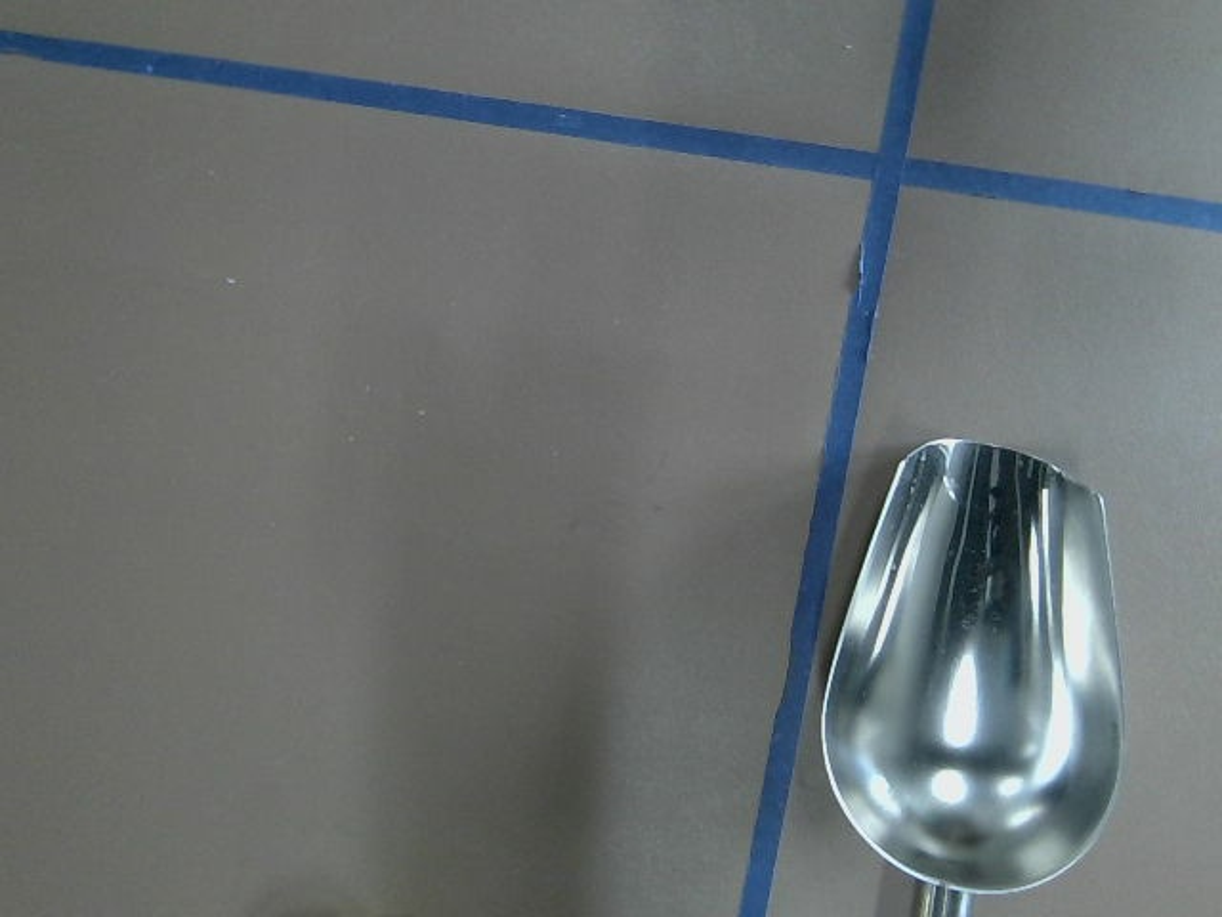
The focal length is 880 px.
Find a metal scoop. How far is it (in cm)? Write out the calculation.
Location: (974, 715)
Edges: (829, 678), (1119, 678)
Size in pixels = 1119 - 829 = 290 px
True size ≈ 9.9 cm
Depth = focal length × true size / size in pixels = 880 × 9.9 / 290 = 30.0 cm
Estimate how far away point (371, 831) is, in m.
0.346
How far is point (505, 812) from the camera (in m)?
0.342
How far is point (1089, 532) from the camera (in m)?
0.309
